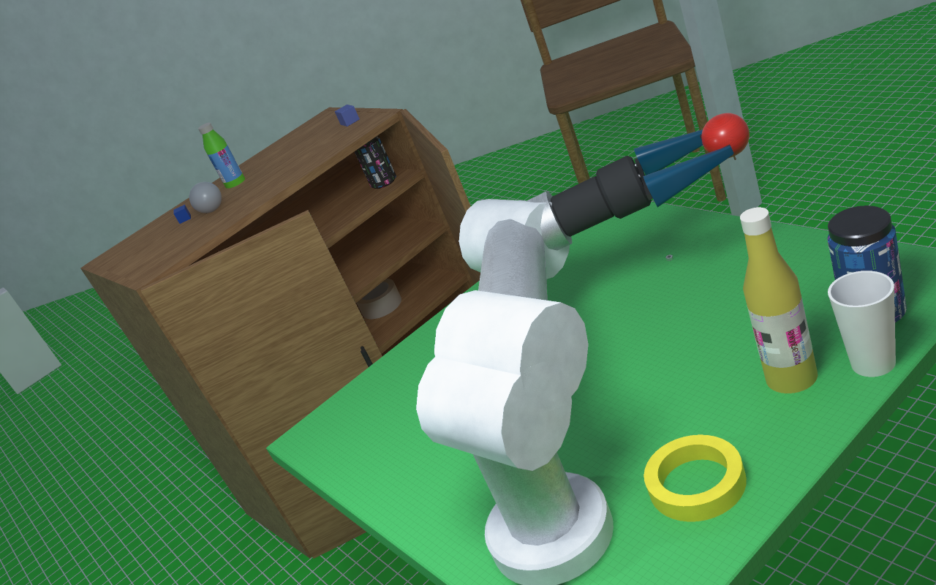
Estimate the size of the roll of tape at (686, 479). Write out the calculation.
True size ≈ 10.4 cm
Endpoints: (648, 491), (742, 464)
Apparent size = √((742 - 648)² + (491 - 464)²) = 98 px
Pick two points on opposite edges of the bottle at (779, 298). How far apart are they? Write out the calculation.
True size ≈ 5.9 cm
Endpoints: (747, 307), (800, 293)
Apparent size = √((800 - 747)² + (307 - 293)²) = 55 px
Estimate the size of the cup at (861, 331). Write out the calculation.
True size ≈ 12.0 cm
Endpoints: (860, 271), (863, 375)
Apparent size = √((863 - 860)² + (375 - 271)²) = 104 px
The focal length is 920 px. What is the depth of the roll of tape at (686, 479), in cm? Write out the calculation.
Distance from the camera = focal length × true size / apparent size = 920 × 10.4 / 98 = 97.6 cm
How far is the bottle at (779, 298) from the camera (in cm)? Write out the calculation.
Distance from the camera = focal length × true size / apparent size = 920 × 5.9 / 55 = 98.7 cm
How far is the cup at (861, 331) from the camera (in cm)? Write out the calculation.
Distance from the camera = focal length × true size / apparent size = 920 × 12.0 / 104 = 106.2 cm
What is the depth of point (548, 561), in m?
0.95
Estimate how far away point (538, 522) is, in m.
0.96
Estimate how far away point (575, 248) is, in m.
1.54
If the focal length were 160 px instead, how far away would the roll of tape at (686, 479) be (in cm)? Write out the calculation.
Distance from the camera = focal length × true size / apparent size = 160 × 10.4 / 98 = 17.0 cm
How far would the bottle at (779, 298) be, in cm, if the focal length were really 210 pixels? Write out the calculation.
Distance from the camera = focal length × true size / apparent size = 210 × 5.9 / 55 = 22.5 cm
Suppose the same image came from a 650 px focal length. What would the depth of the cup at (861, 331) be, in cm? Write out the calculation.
Distance from the camera = focal length × true size / apparent size = 650 × 12.0 / 104 = 75.0 cm
